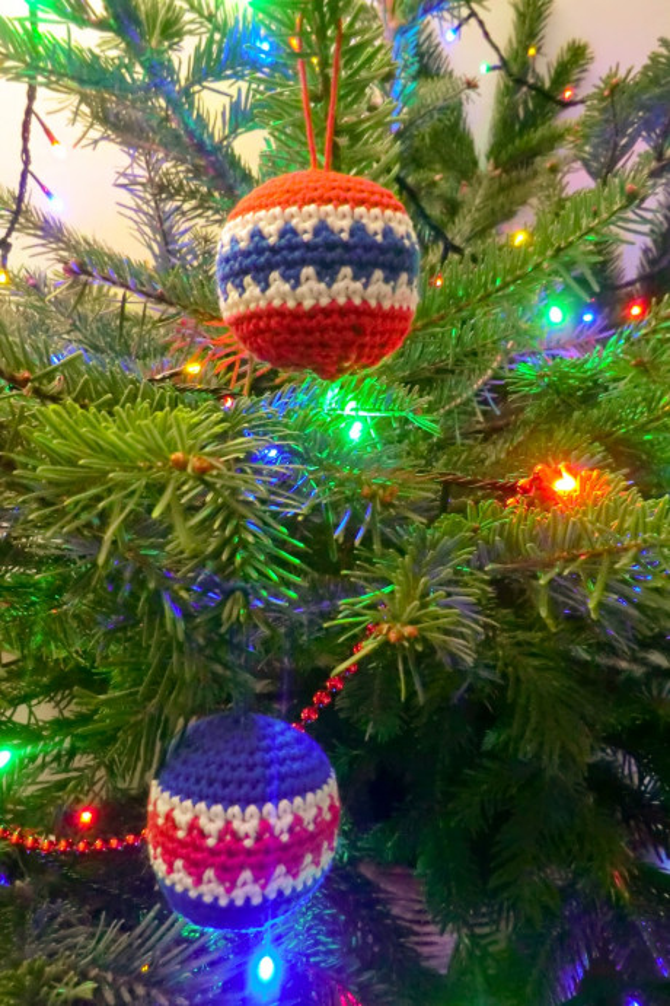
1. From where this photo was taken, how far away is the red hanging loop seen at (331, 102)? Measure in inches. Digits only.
13.3
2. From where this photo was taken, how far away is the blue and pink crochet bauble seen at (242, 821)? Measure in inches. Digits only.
11.6
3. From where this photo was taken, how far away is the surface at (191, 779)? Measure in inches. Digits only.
12.0
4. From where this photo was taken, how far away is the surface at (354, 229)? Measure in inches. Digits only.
12.0
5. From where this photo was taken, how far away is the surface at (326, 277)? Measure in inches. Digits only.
12.0
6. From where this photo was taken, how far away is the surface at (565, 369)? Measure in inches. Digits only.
18.1
